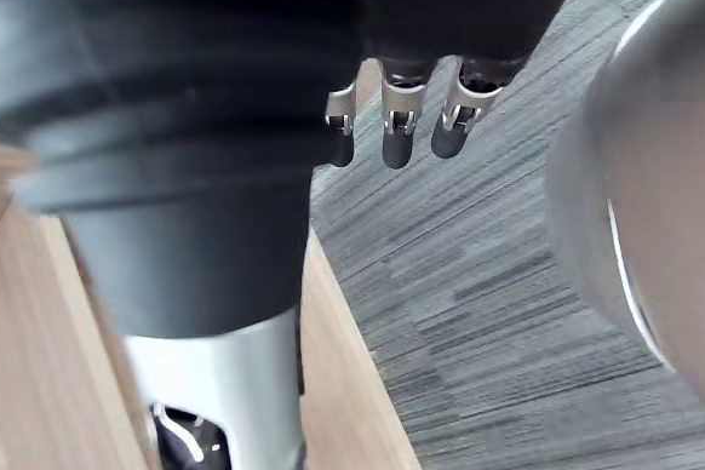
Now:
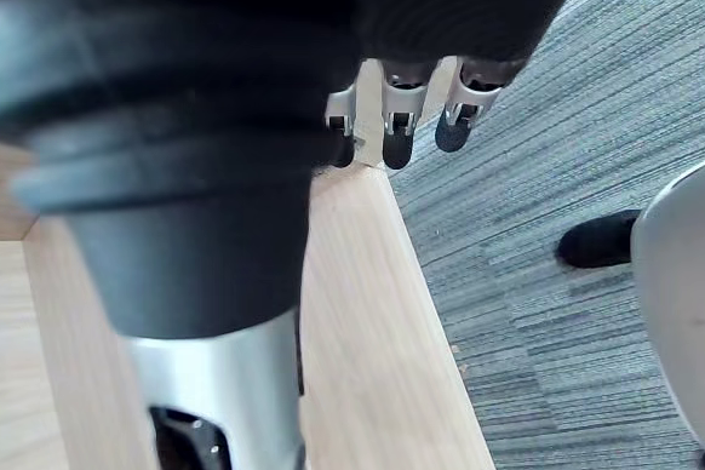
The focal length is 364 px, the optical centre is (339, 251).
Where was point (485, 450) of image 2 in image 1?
[407, 442]
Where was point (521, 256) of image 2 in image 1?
[414, 269]
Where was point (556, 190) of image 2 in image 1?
[434, 211]
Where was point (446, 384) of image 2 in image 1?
[362, 388]
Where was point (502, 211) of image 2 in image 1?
[395, 231]
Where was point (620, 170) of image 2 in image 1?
[479, 191]
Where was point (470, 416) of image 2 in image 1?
[391, 413]
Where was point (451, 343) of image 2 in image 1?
[370, 349]
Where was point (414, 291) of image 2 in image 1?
[331, 308]
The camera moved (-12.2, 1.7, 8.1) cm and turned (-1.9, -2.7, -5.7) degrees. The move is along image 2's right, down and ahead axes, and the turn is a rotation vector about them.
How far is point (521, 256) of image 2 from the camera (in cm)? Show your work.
In image 1: (414, 269)
Lens distortion: small
With the camera's turn undone = (414, 269) rotated by (1.9, 2.7, 5.7) degrees = (430, 265)
Shift in x = 430 − 521 = -91 px
Pixels from centre = 430 − 339 = 91 px
Depth = (focal length × move right − pixels from centre × move ahead) ÷ shift = (364 × (-12.2) − 91 × 8.1) ÷ (-91) = (-4440.8 − 737.1) ÷ (-91) = -5177.9 ÷ (-91) = 56.9 cm
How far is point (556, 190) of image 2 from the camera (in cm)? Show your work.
In image 1: (434, 211)
Lens distortion: small
With the camera's turn undone = (434, 211) rotated by (1.9, 2.7, 5.7) degrees = (457, 209)
Shift in x = 457 − 556 = -99 px
Pixels from centre = 457 − 339 = 118 px
Depth = (focal length × move right − pixels from centre × move ahead) ÷ shift = (364 × (-12.2) − 118 × 8.1) ÷ (-99) = (-4440.8 − 955.8) ÷ (-99) = -5396.6 ÷ (-99) = 54.5 cm
